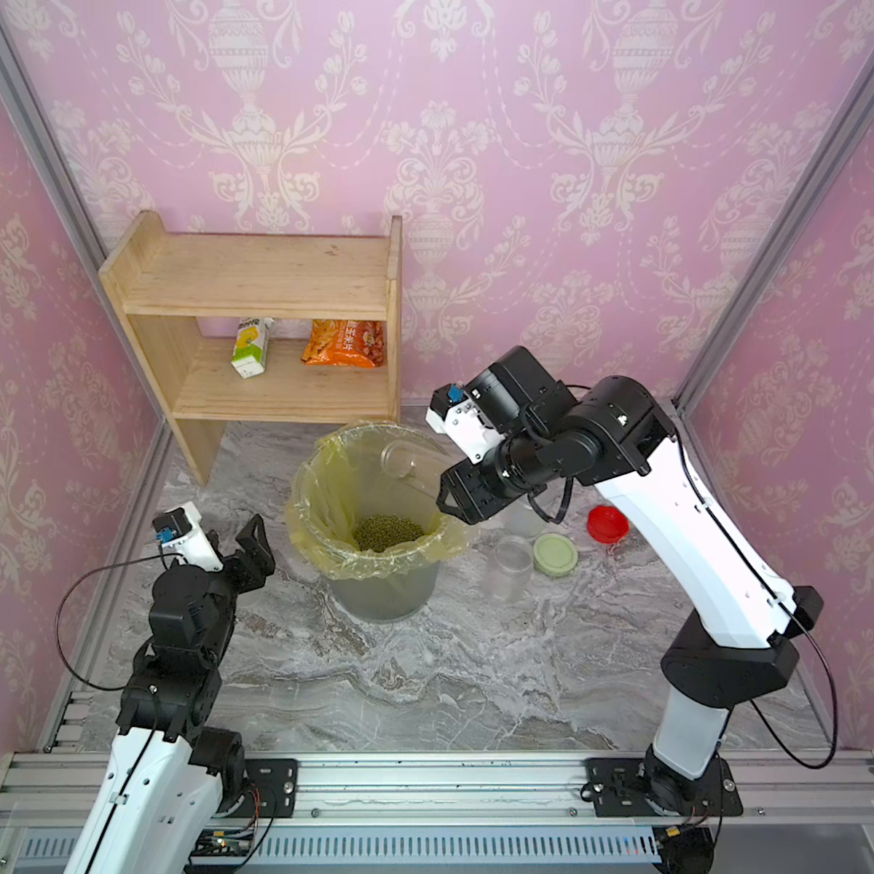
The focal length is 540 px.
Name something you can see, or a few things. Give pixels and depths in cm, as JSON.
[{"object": "orange snack bag", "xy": [331, 342], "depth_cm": 97.0}, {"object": "green mung beans pile", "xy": [377, 533], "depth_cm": 97.5}, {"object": "green white juice carton", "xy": [250, 355], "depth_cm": 94.3}, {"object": "wooden two-tier shelf", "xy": [156, 277], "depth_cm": 80.3}, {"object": "aluminium base rail", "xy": [383, 815], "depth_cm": 74.4}]
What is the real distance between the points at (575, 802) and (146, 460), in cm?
102.4
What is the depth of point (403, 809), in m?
0.744
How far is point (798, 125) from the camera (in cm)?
81.5
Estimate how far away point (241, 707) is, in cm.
82.8
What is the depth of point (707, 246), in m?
0.971
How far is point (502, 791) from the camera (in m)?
0.767
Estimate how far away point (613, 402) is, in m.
0.432
